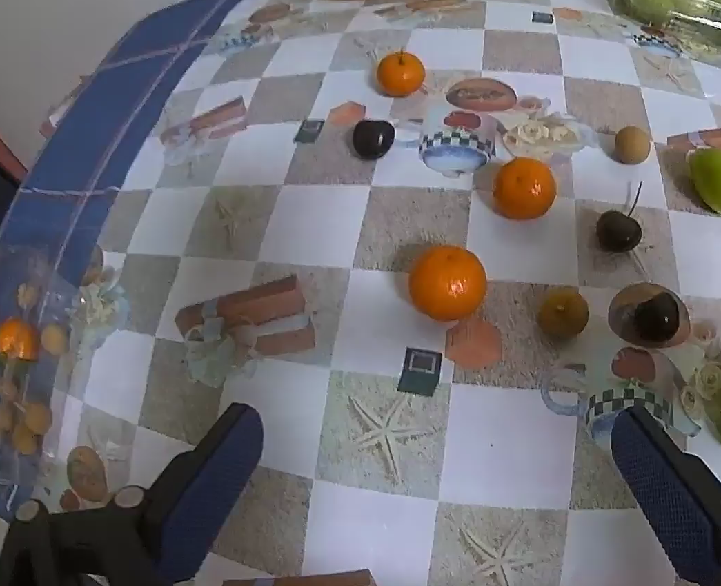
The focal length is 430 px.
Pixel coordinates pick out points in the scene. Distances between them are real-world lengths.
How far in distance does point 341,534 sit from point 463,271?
151 mm

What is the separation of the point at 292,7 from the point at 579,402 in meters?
0.49

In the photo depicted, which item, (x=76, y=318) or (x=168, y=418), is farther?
(x=76, y=318)

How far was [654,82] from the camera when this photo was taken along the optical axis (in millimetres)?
257

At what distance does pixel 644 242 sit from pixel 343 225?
0.19 metres

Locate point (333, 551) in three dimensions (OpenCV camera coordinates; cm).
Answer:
(-2.0, 13.5, 19.4)

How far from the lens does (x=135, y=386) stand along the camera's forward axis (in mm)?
262

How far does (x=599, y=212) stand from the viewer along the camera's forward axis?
0.23 meters

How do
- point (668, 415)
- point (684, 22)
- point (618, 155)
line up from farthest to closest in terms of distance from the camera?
point (684, 22) > point (618, 155) > point (668, 415)

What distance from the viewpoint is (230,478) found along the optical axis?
92mm

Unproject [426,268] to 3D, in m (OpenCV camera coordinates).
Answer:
(0.033, -0.012, 0.208)

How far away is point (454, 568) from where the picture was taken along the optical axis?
0.18 meters

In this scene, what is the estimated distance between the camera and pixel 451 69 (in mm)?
306

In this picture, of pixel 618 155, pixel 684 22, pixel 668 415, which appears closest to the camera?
pixel 668 415

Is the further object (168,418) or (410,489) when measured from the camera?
(168,418)

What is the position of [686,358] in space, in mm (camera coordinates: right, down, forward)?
(179, 39, 183)

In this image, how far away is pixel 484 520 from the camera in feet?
0.60

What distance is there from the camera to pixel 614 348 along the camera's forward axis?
198mm

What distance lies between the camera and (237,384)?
244 millimetres

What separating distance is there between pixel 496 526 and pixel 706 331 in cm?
16.4

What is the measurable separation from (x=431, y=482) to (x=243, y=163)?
262mm

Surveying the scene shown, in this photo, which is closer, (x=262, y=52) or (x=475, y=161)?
(x=475, y=161)

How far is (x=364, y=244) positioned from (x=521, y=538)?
0.19 m
